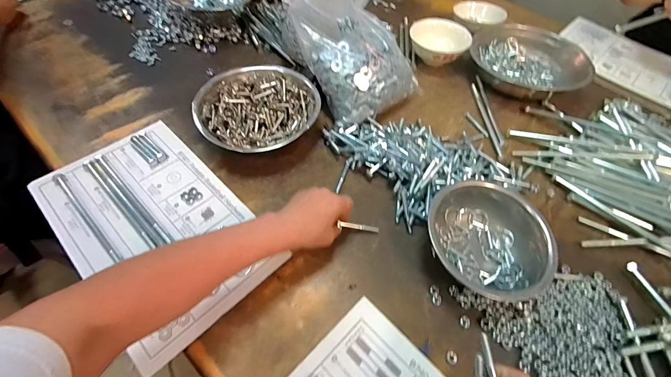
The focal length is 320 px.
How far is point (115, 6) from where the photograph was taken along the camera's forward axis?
0.865 meters

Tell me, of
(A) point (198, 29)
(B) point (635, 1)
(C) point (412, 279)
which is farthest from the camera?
(B) point (635, 1)

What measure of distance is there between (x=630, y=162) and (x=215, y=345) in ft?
2.471

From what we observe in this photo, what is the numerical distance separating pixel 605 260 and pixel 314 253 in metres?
0.466

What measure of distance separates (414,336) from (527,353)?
0.147 meters

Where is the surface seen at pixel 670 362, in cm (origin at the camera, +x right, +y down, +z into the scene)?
(43.3, 22.6, 41.5)

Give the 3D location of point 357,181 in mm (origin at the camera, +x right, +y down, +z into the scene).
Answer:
(40, -13, 566)

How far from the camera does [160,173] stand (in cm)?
54.6

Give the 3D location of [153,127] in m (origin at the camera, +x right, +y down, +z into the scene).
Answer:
(-0.347, -0.117, 0.613)

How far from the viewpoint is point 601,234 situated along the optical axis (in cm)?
53.8

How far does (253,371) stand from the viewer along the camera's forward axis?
39.3 cm

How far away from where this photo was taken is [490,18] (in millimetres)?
869

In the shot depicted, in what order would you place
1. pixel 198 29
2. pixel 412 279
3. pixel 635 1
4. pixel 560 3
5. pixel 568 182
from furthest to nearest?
pixel 560 3
pixel 635 1
pixel 198 29
pixel 568 182
pixel 412 279

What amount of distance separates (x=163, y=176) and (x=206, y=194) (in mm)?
89

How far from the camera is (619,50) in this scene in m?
0.859

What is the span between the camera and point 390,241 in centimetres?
50.8

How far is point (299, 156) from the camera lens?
0.596 m

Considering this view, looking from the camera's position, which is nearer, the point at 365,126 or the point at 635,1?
the point at 365,126

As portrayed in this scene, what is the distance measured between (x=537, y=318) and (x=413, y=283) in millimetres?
171

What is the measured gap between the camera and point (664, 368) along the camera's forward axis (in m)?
0.416

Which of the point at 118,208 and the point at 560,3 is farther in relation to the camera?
the point at 560,3

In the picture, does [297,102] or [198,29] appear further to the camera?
[198,29]

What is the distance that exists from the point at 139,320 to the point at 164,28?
0.772 m
